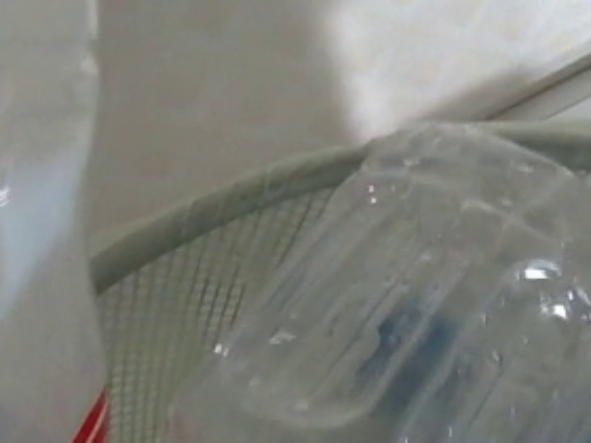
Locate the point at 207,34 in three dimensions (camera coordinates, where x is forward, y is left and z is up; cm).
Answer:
(42.1, 4.1, 9.0)

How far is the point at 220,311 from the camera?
0.19 meters

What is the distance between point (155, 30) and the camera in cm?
40.8

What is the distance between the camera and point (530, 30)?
1.646 feet

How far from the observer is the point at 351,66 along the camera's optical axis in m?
0.47

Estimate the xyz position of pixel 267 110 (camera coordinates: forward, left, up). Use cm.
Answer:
(47.2, 1.4, 6.0)

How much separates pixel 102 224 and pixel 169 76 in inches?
4.20

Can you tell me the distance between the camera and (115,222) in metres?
0.49

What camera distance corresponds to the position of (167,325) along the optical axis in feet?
0.63

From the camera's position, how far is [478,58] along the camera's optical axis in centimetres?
50.1

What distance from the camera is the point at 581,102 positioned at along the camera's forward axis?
1.690 ft

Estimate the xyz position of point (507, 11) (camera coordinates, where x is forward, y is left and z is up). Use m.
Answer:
(0.482, -0.124, 0.122)

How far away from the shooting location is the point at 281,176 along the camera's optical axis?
0.19 m
